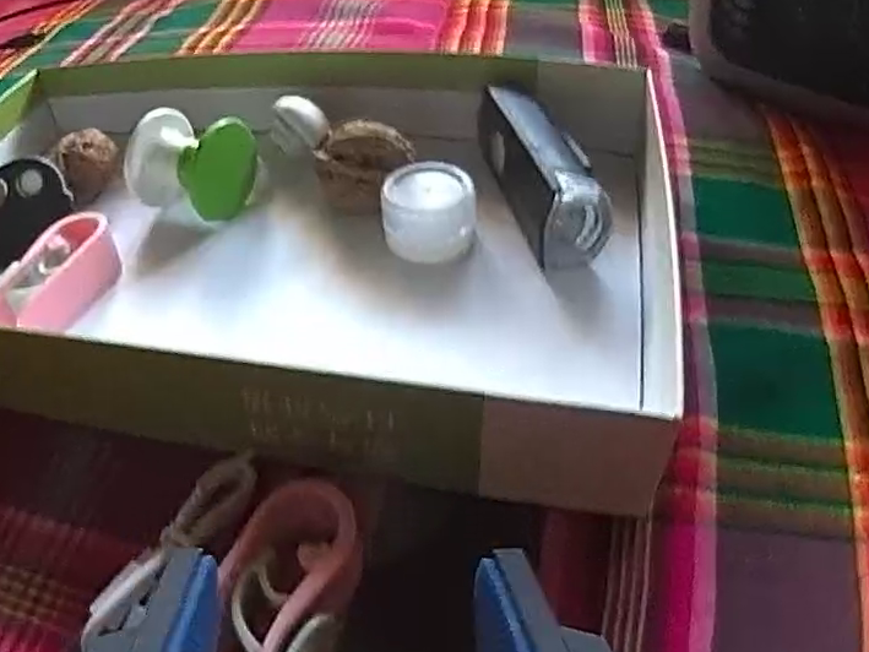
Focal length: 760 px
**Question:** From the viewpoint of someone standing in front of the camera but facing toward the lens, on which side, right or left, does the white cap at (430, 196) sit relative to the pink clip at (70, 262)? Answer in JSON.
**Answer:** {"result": "left"}

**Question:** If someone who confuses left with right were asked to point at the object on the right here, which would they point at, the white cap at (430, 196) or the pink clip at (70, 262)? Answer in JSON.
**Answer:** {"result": "the pink clip"}

